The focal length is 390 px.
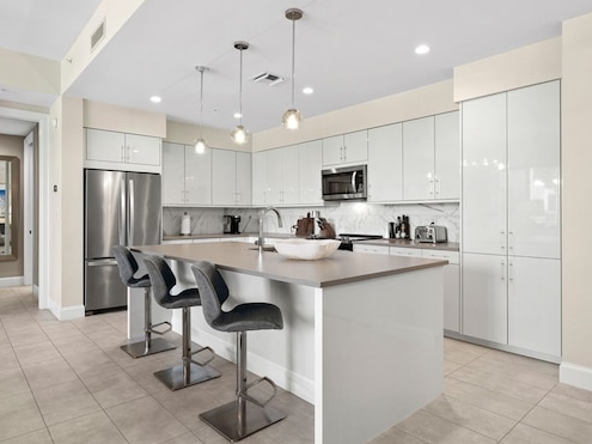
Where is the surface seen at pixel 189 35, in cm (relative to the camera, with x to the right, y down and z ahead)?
(-82, -144, 304)

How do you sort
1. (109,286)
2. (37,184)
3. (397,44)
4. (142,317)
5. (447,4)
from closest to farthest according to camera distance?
1. (447,4)
2. (397,44)
3. (142,317)
4. (109,286)
5. (37,184)

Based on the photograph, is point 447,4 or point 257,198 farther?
point 257,198

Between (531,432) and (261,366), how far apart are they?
181cm

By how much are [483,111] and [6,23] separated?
4499 millimetres

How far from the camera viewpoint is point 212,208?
686cm

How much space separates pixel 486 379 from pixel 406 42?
2715mm

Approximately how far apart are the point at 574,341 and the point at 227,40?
3474mm

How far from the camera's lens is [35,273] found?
20.4 ft

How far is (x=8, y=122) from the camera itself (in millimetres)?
5961

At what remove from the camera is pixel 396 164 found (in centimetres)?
466

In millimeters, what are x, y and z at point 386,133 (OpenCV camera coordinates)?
(1115, -1085, 4754)

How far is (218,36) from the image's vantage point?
3.05 metres

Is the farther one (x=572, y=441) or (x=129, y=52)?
(x=129, y=52)

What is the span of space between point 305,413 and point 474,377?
4.53ft

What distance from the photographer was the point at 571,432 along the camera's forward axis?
2213 millimetres

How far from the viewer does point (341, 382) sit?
2.02 metres

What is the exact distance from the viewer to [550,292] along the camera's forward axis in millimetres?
3155

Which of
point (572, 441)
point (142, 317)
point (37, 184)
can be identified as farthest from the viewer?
point (37, 184)

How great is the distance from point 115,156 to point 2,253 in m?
3.65

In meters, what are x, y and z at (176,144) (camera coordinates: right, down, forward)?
(-1.81, -1.18, 6.01)

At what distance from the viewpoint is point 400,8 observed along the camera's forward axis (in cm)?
263

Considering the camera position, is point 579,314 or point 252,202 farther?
point 252,202
